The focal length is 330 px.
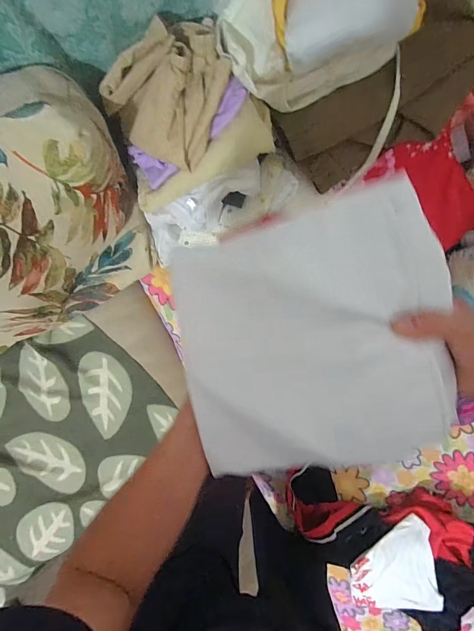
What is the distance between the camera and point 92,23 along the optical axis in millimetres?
425

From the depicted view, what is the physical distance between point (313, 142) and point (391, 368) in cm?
51.2

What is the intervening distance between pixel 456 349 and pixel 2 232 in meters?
0.578

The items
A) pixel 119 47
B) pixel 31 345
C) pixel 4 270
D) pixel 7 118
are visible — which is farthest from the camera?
pixel 31 345

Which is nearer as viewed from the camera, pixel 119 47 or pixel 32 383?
pixel 119 47

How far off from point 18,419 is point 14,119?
645mm

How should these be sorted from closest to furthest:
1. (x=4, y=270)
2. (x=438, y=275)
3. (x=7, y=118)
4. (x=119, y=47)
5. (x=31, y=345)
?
1. (x=438, y=275)
2. (x=7, y=118)
3. (x=119, y=47)
4. (x=4, y=270)
5. (x=31, y=345)

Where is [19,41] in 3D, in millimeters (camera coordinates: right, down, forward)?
(-259, -327, 395)

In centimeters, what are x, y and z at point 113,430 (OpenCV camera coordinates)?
(-28.5, 26.6, 76.8)

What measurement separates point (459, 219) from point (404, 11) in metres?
0.400

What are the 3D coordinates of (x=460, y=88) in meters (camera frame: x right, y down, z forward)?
(0.364, -0.371, 0.542)

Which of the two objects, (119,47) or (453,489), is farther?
(453,489)

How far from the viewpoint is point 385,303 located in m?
0.273

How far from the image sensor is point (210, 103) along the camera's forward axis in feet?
1.559

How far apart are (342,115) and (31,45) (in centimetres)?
48.4

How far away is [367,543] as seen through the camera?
2.304 feet

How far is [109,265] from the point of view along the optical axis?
0.663 metres

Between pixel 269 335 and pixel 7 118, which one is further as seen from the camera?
pixel 7 118

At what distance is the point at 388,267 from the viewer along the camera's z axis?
0.884 feet

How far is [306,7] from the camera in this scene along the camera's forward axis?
0.420 metres

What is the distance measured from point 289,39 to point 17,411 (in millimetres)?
886

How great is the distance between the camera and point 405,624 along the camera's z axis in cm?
80.4

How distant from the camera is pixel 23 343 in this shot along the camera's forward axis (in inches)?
29.37
